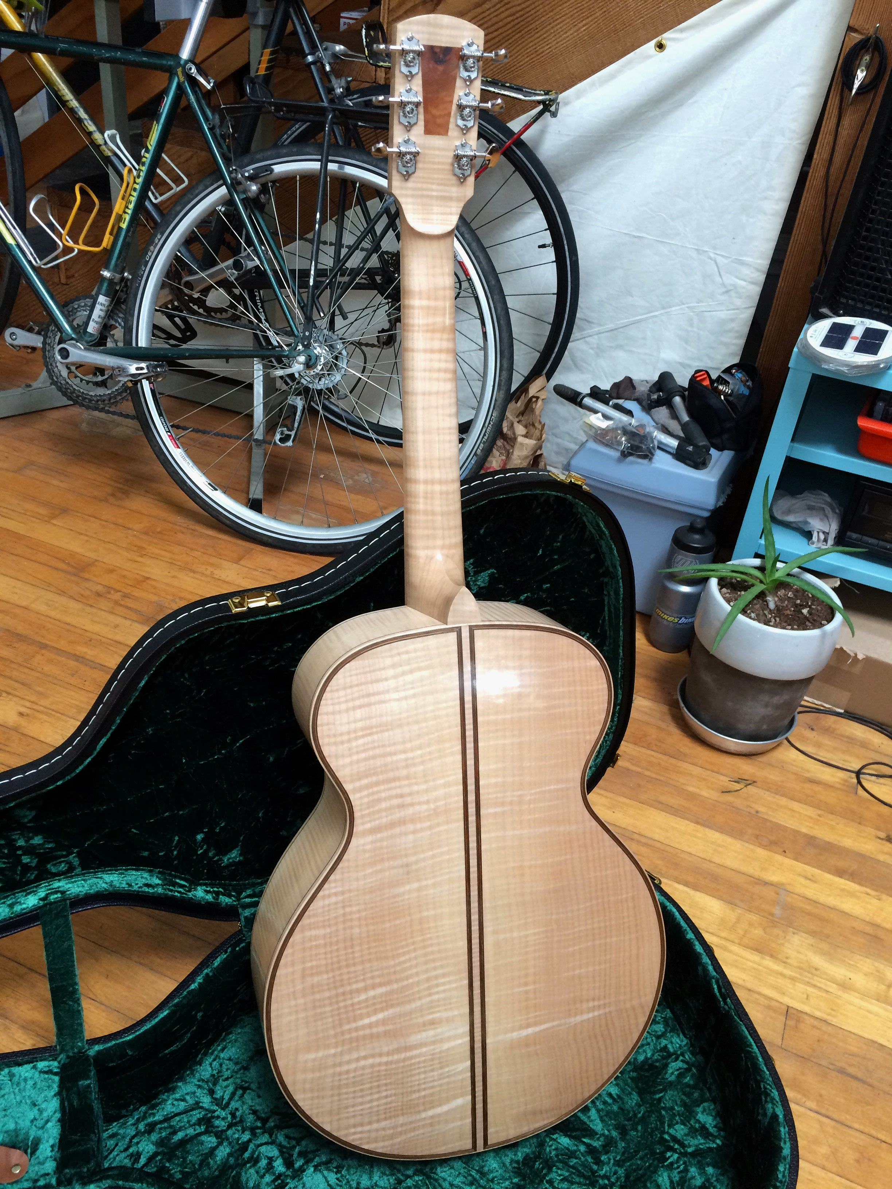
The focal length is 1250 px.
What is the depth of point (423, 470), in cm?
122.1
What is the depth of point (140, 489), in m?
2.313
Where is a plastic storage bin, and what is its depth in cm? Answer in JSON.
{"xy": [652, 502], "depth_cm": 198.3}
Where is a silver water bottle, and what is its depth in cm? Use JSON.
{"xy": [680, 588], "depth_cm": 194.2}
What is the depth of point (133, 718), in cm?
129.4
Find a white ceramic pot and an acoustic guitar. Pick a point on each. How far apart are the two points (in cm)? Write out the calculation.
White ceramic pot: pixel (765, 639), depth ≈ 170.6 cm
Acoustic guitar: pixel (451, 780), depth ≈ 117.8 cm
Difference across the image ≈ 44.5 cm
Depth difference = 170.6 - 117.8 = 52.8 cm
Total distance = sqrt(difference across the image^2 + depth difference^2) = sqrt(44.5^2 + 52.8^2) = 69.1 cm
